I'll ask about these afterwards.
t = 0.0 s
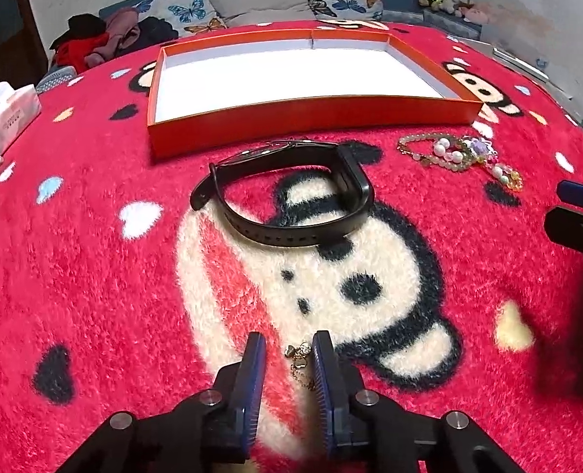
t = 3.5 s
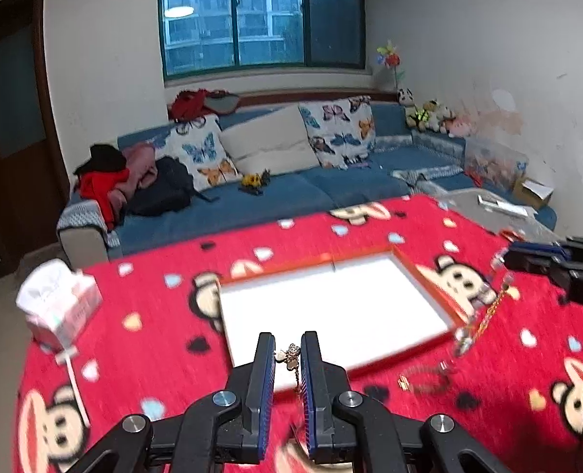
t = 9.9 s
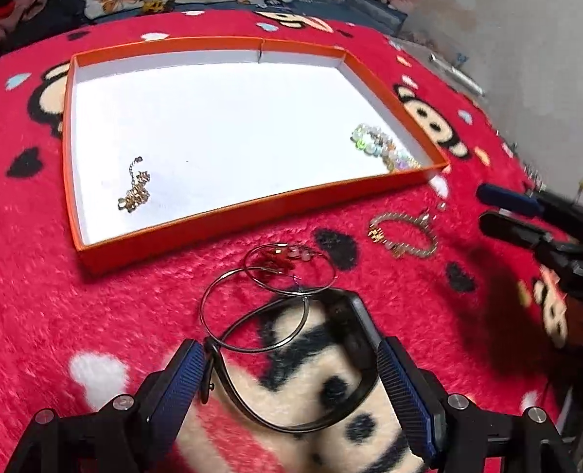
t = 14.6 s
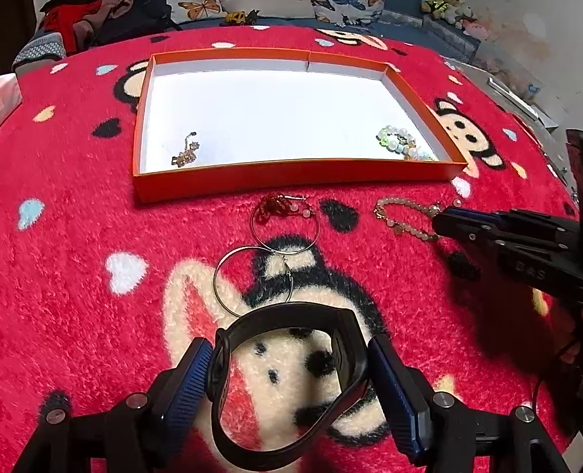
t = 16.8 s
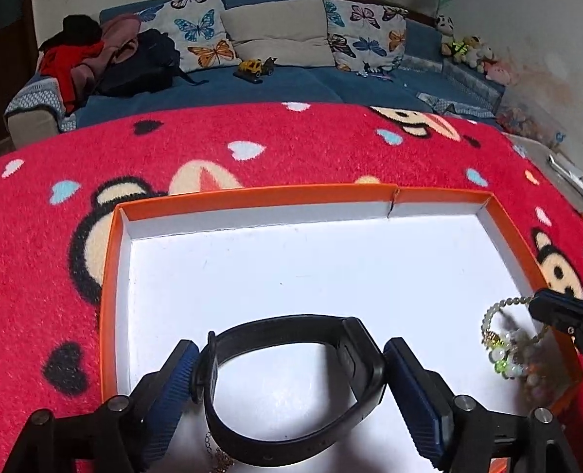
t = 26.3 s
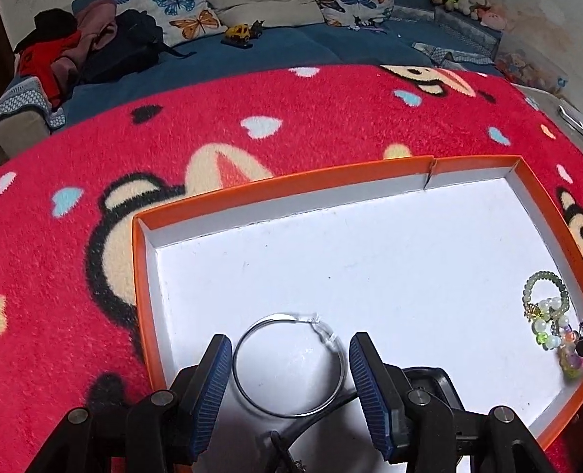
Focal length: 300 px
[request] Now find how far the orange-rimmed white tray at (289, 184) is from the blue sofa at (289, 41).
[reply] 124.4 cm
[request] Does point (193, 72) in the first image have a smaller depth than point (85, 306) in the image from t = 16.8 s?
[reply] No
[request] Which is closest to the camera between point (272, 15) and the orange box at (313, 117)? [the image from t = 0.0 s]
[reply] The orange box at (313, 117)
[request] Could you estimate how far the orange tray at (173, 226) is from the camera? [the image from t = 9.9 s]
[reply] 12.9 cm
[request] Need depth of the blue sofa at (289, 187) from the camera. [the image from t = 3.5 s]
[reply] 163.2 cm
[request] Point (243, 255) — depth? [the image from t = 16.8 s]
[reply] 17.7 cm
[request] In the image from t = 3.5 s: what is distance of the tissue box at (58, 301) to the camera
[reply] 34.3 cm
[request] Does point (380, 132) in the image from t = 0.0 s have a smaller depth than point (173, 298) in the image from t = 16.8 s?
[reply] No
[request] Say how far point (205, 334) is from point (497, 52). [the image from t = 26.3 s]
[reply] 205.9 cm
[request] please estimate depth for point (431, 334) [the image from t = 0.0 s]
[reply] 12.7 cm
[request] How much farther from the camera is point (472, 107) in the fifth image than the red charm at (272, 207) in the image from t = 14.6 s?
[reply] 122.2 cm
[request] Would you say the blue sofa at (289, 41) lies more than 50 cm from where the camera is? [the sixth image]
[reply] Yes
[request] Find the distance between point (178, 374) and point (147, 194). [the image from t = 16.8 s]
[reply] 15.5 cm
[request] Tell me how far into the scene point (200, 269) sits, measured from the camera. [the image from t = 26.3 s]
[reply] 15.2 cm
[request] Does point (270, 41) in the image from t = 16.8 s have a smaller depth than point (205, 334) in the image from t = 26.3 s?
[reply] No
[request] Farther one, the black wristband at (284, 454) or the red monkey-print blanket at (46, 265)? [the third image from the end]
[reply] The red monkey-print blanket
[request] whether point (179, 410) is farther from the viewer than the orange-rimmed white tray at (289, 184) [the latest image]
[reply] No
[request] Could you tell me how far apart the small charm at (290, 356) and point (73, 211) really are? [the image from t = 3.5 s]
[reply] 139.0 cm
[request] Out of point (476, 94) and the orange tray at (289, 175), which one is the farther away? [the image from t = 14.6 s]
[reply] Point (476, 94)
